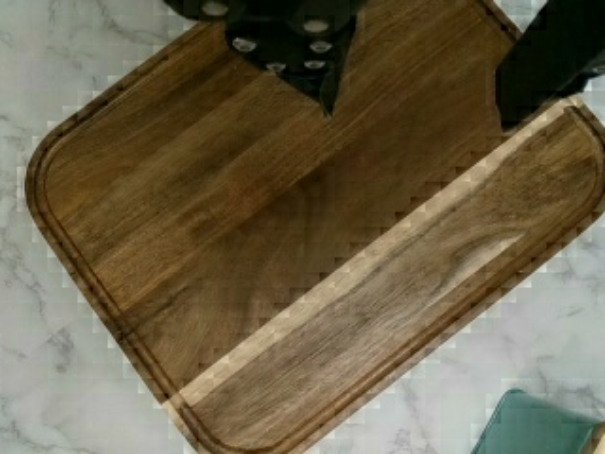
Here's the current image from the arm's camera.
Find the distance between the spot at pixel (496, 246) and the camera. No need to be exact. Don't use digits. Forty-four centimetres.
Is the cutting board seen at (312, 235) out past 100 centimetres from the camera? No.
What depth would a depth sensor at the camera report for the spot at pixel (392, 110)? No need to be exact. Don't use digits. Forty-five centimetres.
